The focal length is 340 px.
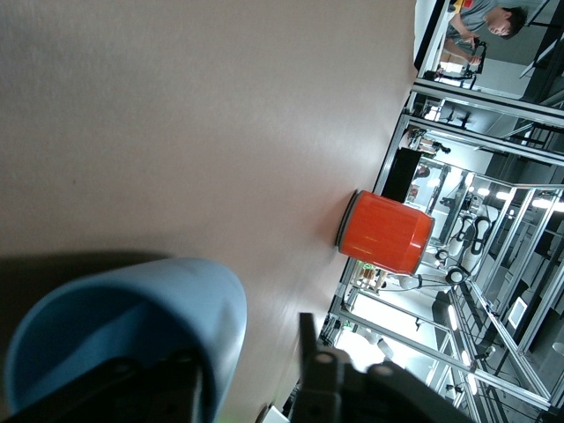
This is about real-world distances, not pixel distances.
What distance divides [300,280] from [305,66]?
41.7 cm

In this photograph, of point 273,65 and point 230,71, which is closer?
point 230,71

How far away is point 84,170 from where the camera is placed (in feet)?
0.443

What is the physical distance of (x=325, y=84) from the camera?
1.211ft

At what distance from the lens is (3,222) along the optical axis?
114 millimetres

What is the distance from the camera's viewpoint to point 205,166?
0.700 ft

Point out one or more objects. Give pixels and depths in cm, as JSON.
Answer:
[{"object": "cup", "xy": [131, 318], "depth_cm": 17.8}]

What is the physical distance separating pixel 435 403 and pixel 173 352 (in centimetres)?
8.7

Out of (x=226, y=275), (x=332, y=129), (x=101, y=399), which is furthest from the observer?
(x=332, y=129)

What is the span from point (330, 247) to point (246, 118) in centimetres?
63.5

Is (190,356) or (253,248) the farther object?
(253,248)

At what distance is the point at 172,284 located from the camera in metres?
0.138

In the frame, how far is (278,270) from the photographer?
1.527 ft

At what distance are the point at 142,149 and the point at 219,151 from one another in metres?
0.068

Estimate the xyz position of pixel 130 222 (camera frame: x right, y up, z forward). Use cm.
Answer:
(-7.7, -0.4, 17.0)

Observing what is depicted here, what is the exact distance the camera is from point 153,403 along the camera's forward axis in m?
0.092

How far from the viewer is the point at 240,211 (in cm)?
28.4

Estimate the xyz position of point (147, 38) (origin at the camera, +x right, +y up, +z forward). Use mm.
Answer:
(-57, 73, 140)
